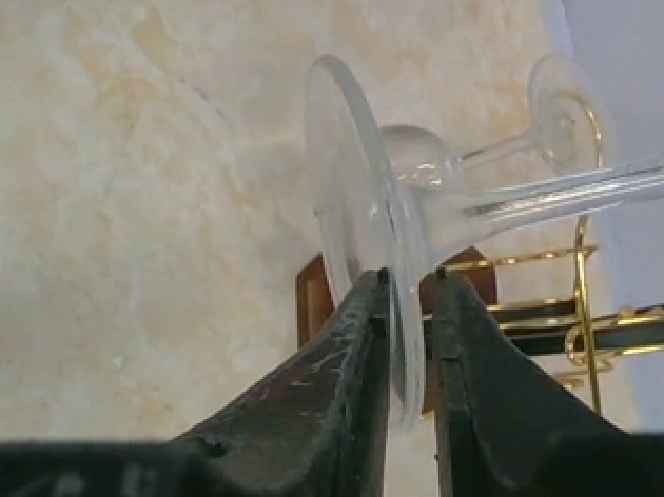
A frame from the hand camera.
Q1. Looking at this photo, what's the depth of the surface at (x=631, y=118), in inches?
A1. 32.6

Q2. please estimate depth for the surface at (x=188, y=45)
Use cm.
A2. 55.0

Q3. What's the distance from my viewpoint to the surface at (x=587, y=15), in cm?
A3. 83.1

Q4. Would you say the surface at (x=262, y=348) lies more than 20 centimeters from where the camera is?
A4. yes

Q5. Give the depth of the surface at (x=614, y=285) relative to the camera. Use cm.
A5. 87.8

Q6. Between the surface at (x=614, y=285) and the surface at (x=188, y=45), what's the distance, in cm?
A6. 54.7

